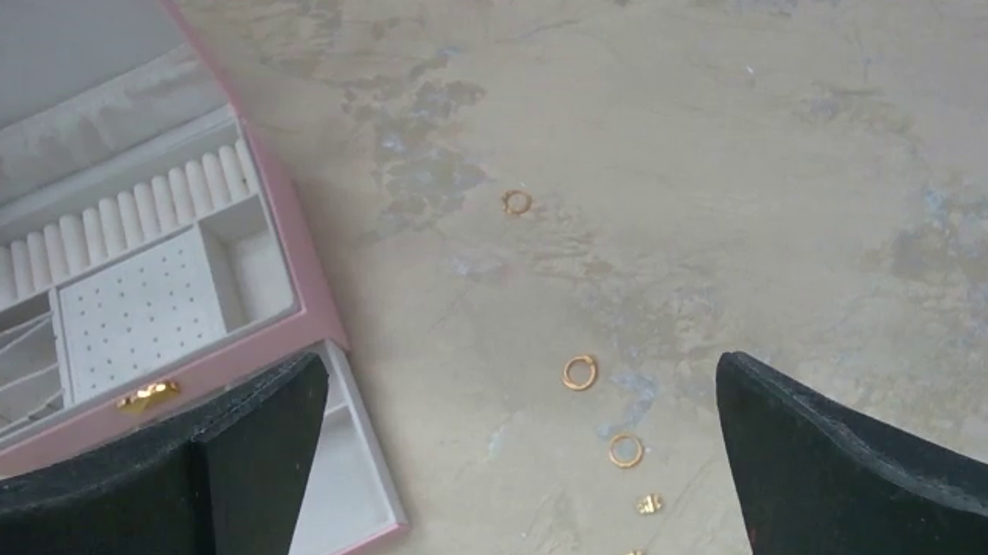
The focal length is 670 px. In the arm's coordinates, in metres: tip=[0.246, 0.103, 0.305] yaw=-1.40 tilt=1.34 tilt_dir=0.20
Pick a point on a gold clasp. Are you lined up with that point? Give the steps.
Gold clasp: pixel (164, 388)
Going straight down, the gripper lands at: (591, 526)
Gap right in the image ≈ -0.256 m
Gap up in the image ≈ 0.077 m
Image right, in the arm's axes = (cos(yaw), sin(yaw)) = (cos(-1.40), sin(-1.40)) = (0.170, -0.985)
Image up, in the arm's axes = (-sin(yaw), cos(yaw)) = (0.985, 0.170)
Move = gap right · image right + gap up · image up = -0.256 · (0.170, -0.985) + 0.077 · (0.985, 0.170) = (0.032, 0.265) m
New position = tip + move = (0.246, 0.103) + (0.032, 0.265) = (0.278, 0.368) m
Length of the move = √(0.032² + 0.265²) = 0.267 m
Lined up (within 0.02 m)? 0.267 ≥ 0.02, so no
